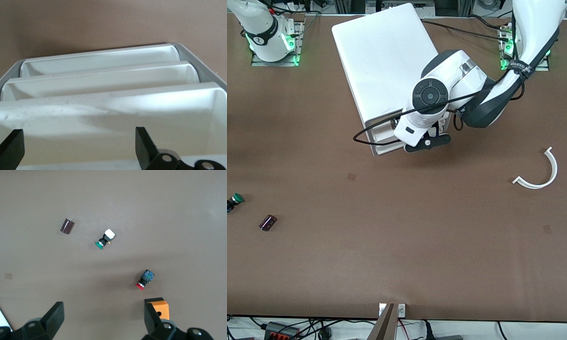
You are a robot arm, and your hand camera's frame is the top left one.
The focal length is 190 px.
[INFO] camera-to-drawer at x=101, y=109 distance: 8in.
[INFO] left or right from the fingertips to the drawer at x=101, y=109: Right.
